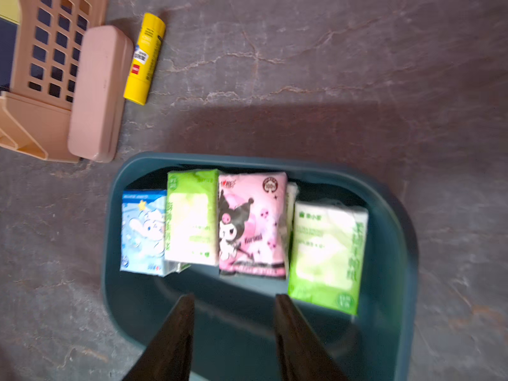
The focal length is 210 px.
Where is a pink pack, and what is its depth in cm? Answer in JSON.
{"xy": [252, 193], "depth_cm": 15.8}
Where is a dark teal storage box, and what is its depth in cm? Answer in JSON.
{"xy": [367, 342], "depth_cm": 16.1}
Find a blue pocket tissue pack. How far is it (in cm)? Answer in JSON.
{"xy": [143, 230], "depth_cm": 19.7}
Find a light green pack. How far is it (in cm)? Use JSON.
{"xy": [329, 240], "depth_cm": 16.1}
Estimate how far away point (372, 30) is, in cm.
18.2
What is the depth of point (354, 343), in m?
0.174
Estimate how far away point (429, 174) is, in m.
0.165
